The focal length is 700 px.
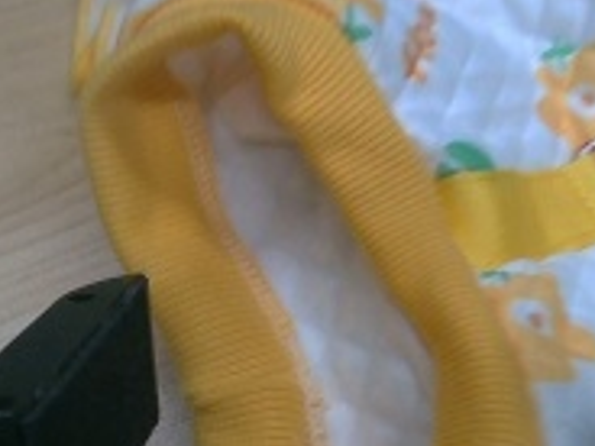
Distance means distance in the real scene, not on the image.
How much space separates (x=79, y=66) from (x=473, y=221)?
10.4cm

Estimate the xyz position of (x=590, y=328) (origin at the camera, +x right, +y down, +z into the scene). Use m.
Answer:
(0.059, 0.021, 0.136)

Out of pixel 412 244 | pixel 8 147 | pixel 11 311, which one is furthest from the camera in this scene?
pixel 8 147

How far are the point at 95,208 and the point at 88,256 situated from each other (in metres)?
0.012

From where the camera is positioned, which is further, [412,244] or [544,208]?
[544,208]

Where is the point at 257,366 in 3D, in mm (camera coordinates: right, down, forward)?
(-7, 27, 131)

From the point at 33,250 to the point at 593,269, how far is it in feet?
0.396

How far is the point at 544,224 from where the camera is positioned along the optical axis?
157 mm

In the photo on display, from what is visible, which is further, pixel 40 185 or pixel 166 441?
pixel 40 185

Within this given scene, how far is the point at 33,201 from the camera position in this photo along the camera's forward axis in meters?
0.160

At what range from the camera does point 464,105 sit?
167 mm

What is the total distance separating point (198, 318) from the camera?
0.128 meters

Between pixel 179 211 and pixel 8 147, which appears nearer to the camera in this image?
pixel 179 211

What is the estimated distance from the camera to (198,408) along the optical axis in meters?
0.130

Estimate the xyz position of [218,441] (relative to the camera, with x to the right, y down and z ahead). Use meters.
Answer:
(-0.014, 0.040, 0.126)

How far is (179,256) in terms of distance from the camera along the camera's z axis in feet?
0.456

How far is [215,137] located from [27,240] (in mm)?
47

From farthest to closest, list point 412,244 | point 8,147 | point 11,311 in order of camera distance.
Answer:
point 8,147 > point 11,311 > point 412,244

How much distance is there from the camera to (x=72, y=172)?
6.48 inches

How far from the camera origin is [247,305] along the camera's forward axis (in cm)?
13.6

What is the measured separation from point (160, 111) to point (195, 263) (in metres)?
0.033

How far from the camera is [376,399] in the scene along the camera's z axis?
5.10 inches

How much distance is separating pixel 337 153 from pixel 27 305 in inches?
2.81
